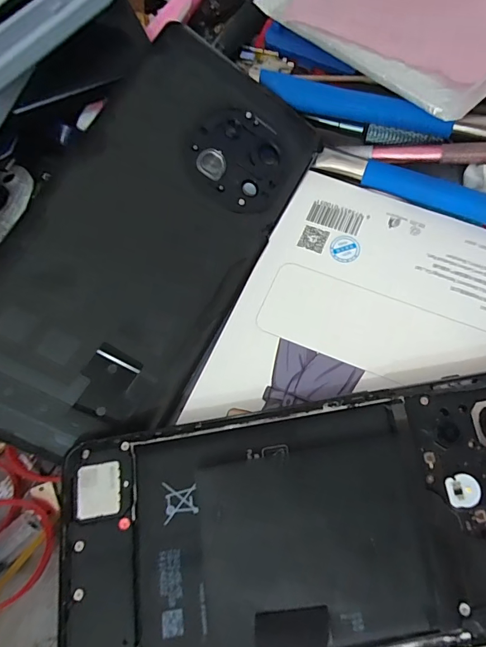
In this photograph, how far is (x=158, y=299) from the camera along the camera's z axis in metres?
0.152

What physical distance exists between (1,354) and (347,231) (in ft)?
0.421

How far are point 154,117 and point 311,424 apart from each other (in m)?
0.124

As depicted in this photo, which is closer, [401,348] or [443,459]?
[443,459]

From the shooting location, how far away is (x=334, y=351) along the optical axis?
14.1 cm

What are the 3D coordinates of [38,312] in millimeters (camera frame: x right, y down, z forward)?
(-65, -3, 144)

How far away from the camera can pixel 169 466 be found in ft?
0.420

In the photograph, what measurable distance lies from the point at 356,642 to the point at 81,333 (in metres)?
0.126

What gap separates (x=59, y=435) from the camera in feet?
0.467

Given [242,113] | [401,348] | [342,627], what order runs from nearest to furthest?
1. [342,627]
2. [401,348]
3. [242,113]

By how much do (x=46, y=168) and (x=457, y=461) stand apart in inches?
8.12

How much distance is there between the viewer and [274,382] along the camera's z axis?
0.461 ft

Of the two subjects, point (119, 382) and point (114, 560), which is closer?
point (114, 560)

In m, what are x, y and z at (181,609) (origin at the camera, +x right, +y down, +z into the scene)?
(-0.016, 0.081, 0.114)

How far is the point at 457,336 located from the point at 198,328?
9.6 centimetres

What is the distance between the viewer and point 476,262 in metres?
0.142

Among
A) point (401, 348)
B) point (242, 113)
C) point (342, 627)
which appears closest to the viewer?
point (342, 627)

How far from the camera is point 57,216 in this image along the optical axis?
0.477 ft

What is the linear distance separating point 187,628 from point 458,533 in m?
0.081

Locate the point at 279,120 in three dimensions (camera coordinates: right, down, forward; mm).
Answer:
(17, -83, 165)

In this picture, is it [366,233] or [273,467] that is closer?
[273,467]

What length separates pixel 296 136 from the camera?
0.167m

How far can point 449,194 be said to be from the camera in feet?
0.494
